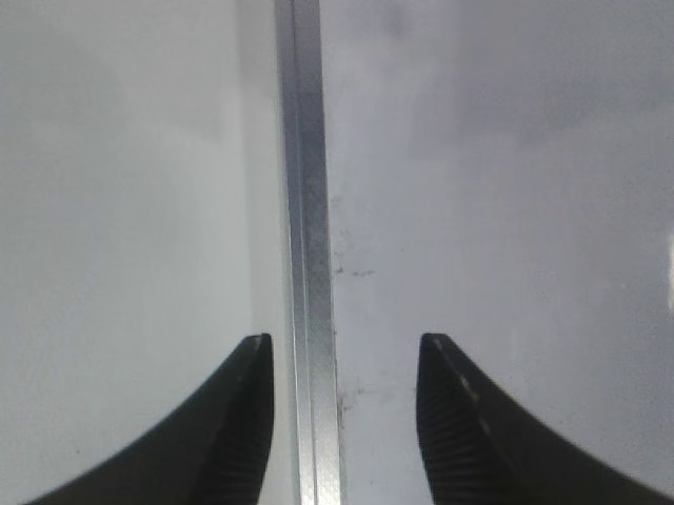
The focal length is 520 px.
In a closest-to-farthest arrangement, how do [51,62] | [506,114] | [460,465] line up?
1. [460,465]
2. [51,62]
3. [506,114]

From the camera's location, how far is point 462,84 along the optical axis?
22.8cm

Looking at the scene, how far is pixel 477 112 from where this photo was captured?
230 millimetres

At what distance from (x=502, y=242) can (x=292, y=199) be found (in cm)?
9.6

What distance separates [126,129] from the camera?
207 millimetres

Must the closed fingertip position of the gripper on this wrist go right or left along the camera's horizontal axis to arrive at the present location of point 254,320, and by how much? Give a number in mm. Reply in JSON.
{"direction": "left", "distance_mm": 37}

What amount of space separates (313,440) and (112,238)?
118 mm

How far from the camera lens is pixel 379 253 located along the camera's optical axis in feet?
0.736

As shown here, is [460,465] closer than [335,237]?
Yes

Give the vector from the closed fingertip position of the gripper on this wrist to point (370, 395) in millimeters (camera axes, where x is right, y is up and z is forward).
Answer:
(12, -34, 105)

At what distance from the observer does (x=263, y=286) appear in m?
0.217

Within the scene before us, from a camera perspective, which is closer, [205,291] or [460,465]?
[460,465]

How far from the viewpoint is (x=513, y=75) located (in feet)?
0.760

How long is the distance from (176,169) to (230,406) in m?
0.145

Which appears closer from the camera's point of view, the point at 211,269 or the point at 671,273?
the point at 211,269

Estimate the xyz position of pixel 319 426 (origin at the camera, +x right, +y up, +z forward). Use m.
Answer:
(-0.008, -0.082, 0.222)

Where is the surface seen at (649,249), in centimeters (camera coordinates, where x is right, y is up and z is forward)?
(14.6, -0.7, 24.5)

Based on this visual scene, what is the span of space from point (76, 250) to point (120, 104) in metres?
0.060

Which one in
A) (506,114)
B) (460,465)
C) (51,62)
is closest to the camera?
(460,465)

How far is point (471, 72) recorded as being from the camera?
0.229 metres

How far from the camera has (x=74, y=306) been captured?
0.676 ft

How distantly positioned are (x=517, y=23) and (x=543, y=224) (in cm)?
9.0

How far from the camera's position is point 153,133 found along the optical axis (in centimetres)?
20.9

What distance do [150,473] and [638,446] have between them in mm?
255

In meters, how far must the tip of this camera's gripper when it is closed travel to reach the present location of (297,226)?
0.108

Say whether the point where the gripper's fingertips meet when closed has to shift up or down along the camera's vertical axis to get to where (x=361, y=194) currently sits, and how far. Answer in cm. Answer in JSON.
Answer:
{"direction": "up", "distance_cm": 5.3}

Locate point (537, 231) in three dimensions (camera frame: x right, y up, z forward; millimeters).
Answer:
(91, 1, 235)
